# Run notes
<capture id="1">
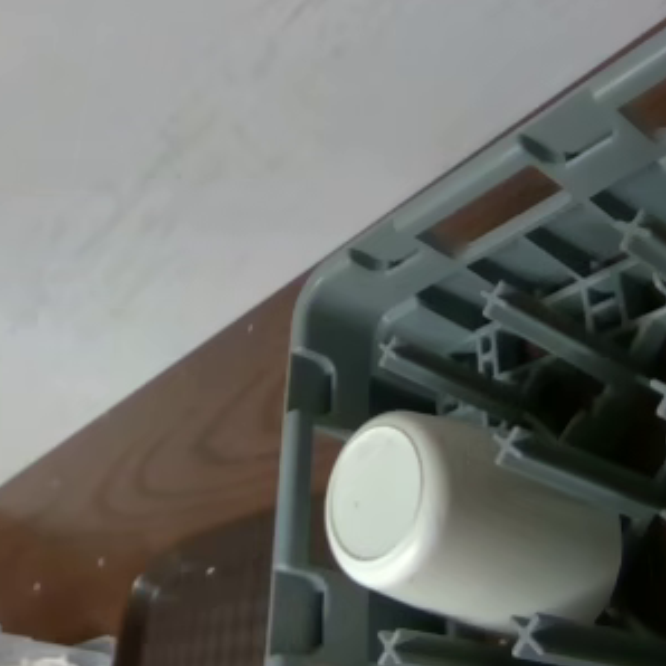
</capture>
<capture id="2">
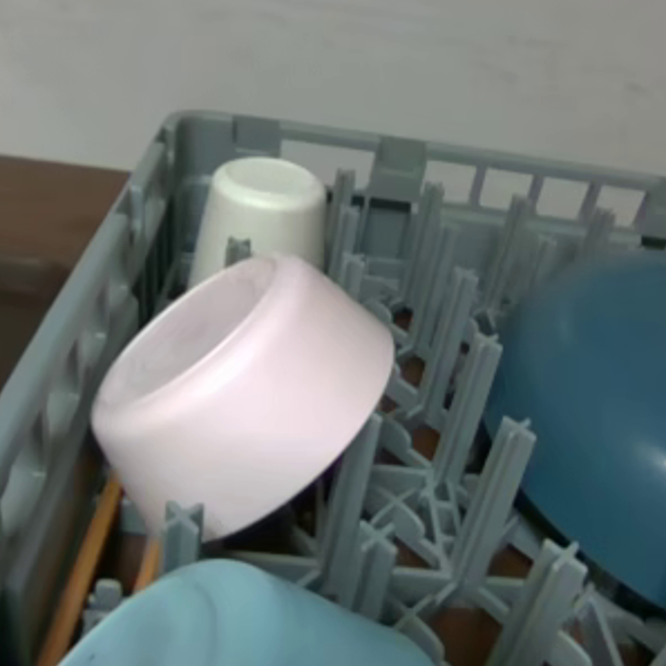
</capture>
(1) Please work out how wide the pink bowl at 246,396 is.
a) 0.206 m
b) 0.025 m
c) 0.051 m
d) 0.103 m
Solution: d
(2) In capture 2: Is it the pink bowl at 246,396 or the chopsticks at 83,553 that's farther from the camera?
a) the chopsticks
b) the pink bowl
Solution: a
